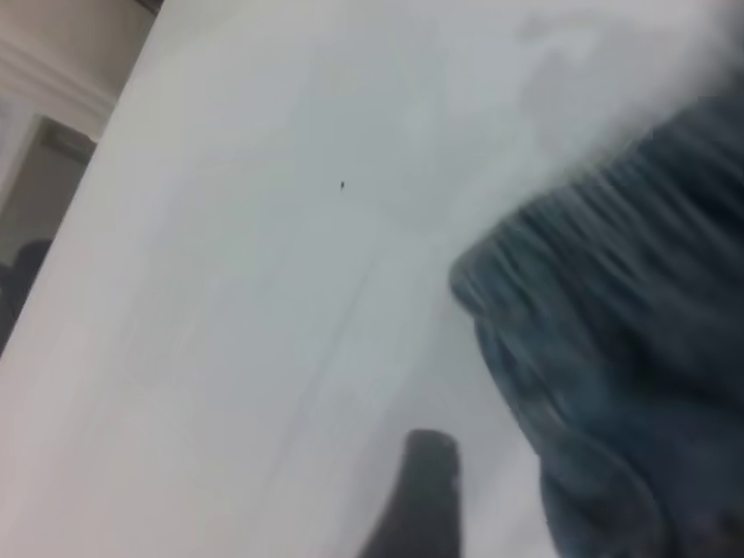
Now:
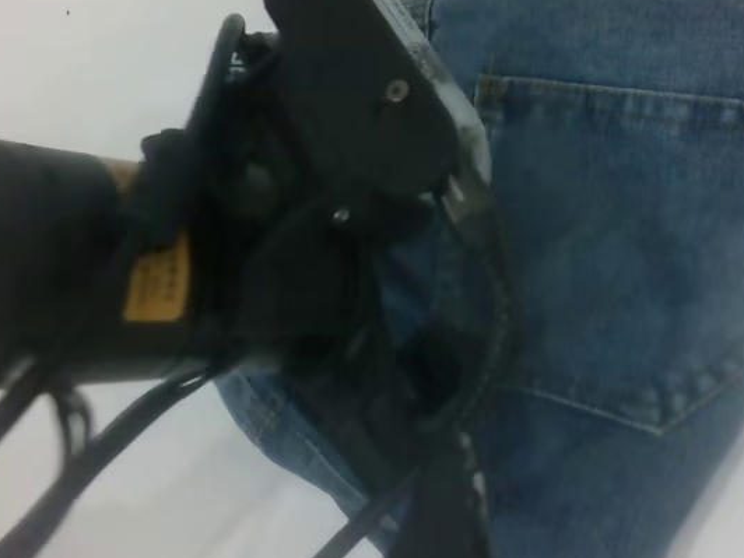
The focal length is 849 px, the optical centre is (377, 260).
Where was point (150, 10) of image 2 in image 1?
[413, 171]
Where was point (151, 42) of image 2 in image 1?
[411, 209]
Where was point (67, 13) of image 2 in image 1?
[313, 182]
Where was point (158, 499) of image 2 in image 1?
out of view
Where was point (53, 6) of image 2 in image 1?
[298, 175]
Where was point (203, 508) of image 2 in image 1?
out of view
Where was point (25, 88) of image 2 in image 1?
[255, 270]
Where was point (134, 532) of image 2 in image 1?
out of view
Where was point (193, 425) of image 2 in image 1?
out of view
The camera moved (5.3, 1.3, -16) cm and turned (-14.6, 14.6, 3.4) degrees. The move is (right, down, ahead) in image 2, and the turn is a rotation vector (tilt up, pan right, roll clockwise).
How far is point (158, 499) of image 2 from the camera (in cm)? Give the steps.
In image 1: out of view, so can't triangulate
Depth by eye ~ 48.9 cm
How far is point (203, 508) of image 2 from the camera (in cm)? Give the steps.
In image 1: out of view, so can't triangulate
Depth by eye ~ 47.0 cm
